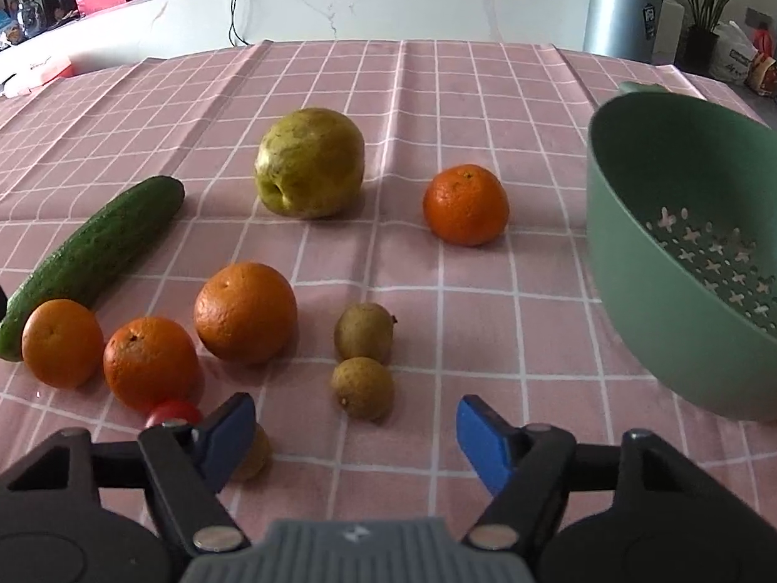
required jaw opening for the orange at (244, 309): 0.045 m
the orange at (244, 309)–the cucumber at (101, 250) distance: 0.114 m
the orange at (244, 309) depth from viewpoint: 0.190 m
the cucumber observed depth: 0.238 m
